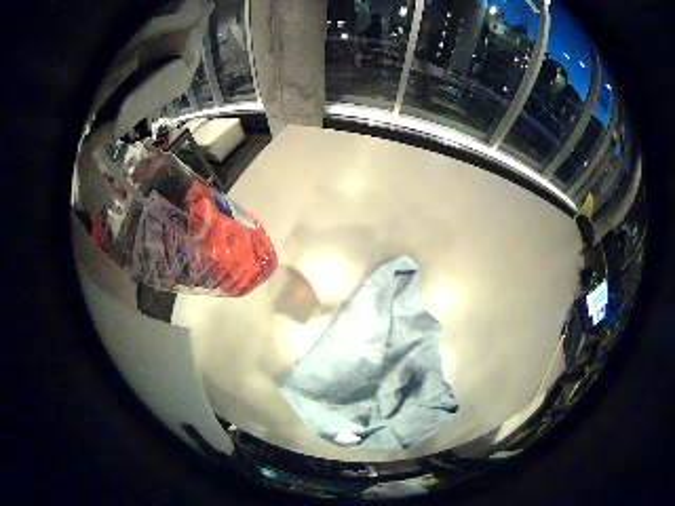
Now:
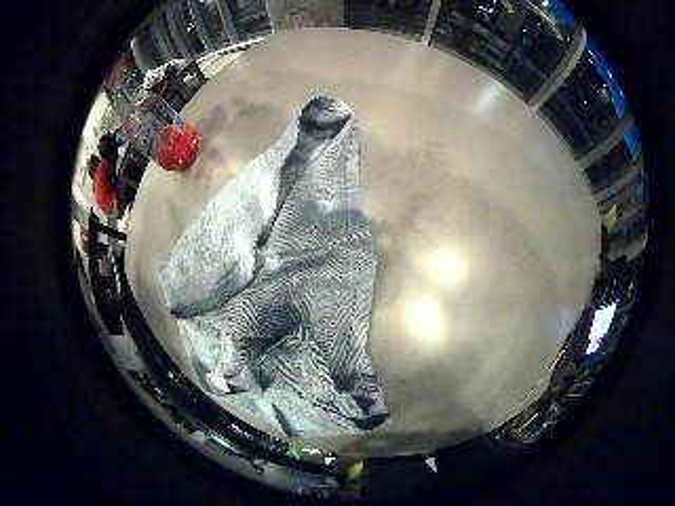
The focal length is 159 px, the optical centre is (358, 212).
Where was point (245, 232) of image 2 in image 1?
[370, 342]
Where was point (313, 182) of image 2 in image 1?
[405, 306]
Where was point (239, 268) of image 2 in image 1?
[372, 362]
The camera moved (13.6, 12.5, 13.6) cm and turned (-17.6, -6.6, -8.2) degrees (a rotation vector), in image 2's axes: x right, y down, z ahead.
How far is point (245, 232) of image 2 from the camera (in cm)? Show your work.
In image 1: (370, 342)
Lens distortion: too large to triangulate
Depth ~ 13.9 cm
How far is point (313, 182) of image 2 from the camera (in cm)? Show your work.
In image 1: (405, 306)
Lens distortion: too large to triangulate
Depth ~ 14.4 cm
